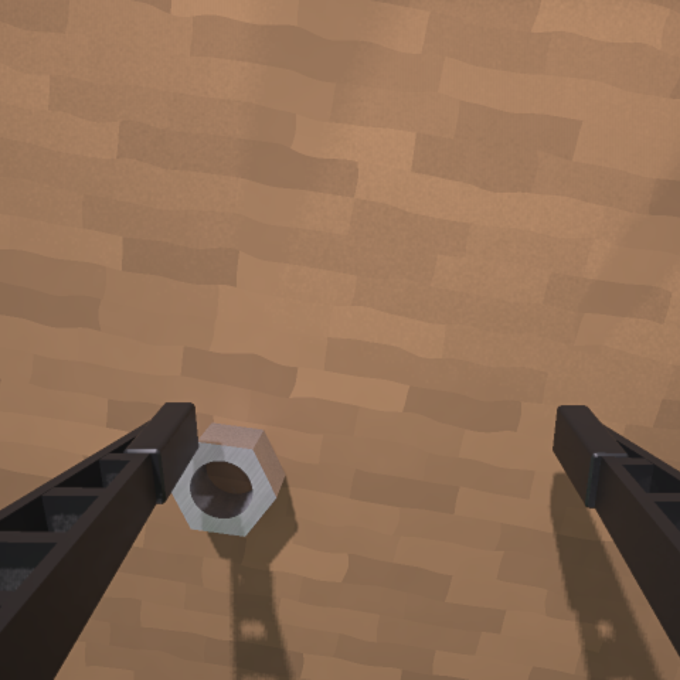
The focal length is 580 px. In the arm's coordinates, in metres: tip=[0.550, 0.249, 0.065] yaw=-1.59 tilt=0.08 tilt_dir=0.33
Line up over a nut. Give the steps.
Nut: pixel (220, 503)
Spot straight below the gripper: (377, 396)
Error right in the image ≈ -0.043 m
Error up in the image ≈ -0.030 m
Image right, in the arm's axes = (cos(yaw), sin(yaw)) = (cos(-1.59), sin(-1.59)) = (-0.019, -1.000)
Image up, in the arm's axes = (-sin(yaw), cos(yaw)) = (1.000, -0.019)
Move = error right × image right + error up × image up = -0.043 × (-0.019, -1.000) + (-0.030) × (1.000, -0.019) = (-0.029, 0.044) m
Goal = tip + move = (0.550, 0.249) + (-0.029, 0.044) = (0.521, 0.293) m
Length of the move = √((-0.029)² + 0.044²) = 0.053 m
Lined up to begin with (within 0.02 m)? 0.053 ≥ 0.02, so no
